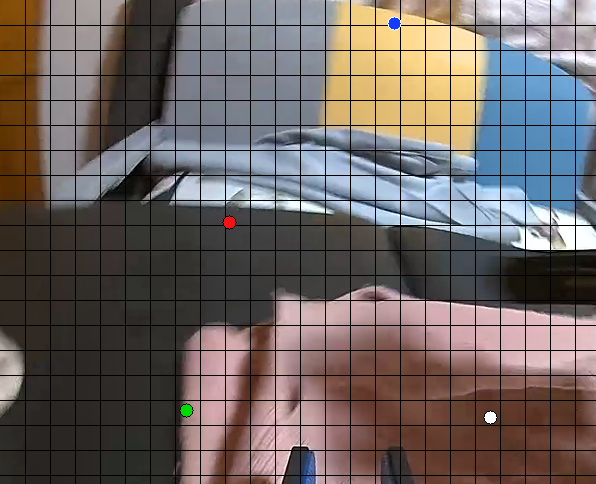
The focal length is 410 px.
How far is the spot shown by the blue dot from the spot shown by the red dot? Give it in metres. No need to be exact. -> 0.77 m
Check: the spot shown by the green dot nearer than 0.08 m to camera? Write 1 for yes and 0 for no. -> 0
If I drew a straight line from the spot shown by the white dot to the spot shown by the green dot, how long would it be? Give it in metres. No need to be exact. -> 0.16 m
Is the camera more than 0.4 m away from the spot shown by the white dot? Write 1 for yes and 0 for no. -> 0
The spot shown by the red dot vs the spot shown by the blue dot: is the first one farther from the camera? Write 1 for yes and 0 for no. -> 0
